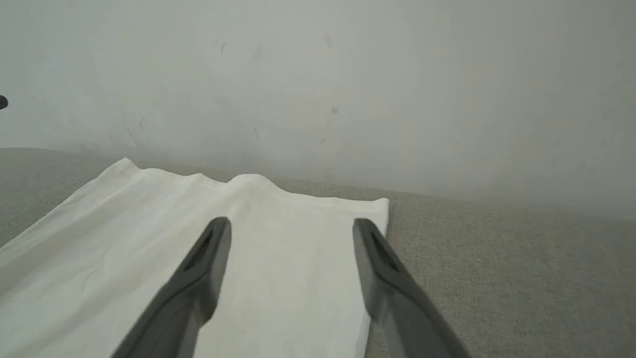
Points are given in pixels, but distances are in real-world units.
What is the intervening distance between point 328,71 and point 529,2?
0.21 m

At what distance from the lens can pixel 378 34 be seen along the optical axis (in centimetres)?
36.4

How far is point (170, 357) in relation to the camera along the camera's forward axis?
6.1 centimetres

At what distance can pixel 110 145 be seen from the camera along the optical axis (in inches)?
24.04

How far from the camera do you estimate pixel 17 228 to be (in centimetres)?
30.5

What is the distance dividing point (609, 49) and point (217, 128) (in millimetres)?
483

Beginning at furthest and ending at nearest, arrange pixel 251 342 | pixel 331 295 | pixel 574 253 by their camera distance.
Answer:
pixel 574 253
pixel 331 295
pixel 251 342

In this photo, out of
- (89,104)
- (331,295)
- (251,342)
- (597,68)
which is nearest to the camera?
(251,342)

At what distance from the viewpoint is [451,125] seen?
408 mm

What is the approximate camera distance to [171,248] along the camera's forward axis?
10.81 inches

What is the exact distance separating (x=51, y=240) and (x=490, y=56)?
481 mm

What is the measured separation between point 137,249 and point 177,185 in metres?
0.11

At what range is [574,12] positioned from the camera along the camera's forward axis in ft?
1.01

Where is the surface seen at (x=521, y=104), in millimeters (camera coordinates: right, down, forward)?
(225, -82, 371)

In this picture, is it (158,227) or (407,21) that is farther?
(407,21)

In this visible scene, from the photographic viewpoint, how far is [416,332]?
70mm

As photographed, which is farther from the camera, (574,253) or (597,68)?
(597,68)

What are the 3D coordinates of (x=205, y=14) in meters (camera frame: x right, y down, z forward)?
(-0.143, -0.209, 0.400)

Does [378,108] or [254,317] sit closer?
[254,317]

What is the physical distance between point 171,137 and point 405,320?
0.56 meters

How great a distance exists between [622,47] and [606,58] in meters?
0.01

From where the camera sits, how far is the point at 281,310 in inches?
8.90

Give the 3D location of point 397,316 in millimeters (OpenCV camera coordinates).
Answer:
(18, 32, 75)
